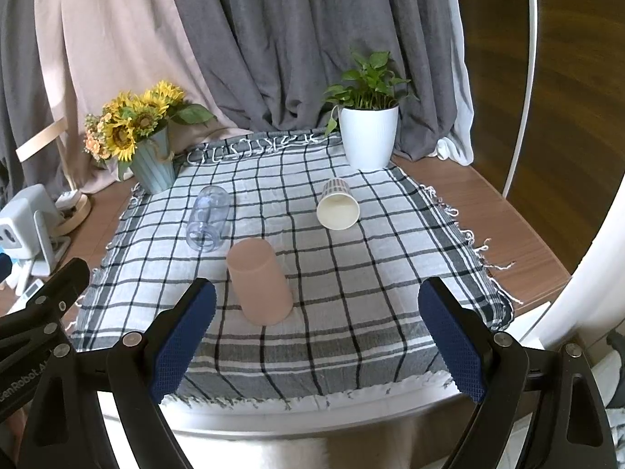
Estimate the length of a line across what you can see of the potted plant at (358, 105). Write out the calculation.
Physical span ≈ 16.5 cm
Endpoints: (326, 96), (398, 118)
Span in pixels = sqrt((398 - 326)^2 + (118 - 96)^2) = 75 px
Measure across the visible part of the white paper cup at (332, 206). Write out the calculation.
Physical span ≈ 7.0 cm
Endpoints: (317, 215), (352, 196)
Span in pixels = sqrt((352 - 317)^2 + (215 - 196)^2) = 40 px
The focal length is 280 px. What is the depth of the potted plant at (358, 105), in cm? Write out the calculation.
Distance = focal length * physical span / span in pixels = 280 * 16.5 / 75 = 61.6 cm
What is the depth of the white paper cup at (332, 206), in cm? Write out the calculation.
Distance = focal length * physical span / span in pixels = 280 * 7.0 / 40 = 49.0 cm
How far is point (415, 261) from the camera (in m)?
0.424
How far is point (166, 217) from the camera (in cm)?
57.1
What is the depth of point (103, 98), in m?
0.577
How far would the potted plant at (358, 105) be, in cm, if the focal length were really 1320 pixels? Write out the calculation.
Distance = focal length * physical span / span in pixels = 1320 * 16.5 / 75 = 290.4 cm
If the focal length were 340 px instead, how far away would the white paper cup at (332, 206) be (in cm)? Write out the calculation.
Distance = focal length * physical span / span in pixels = 340 * 7.0 / 40 = 59.5 cm
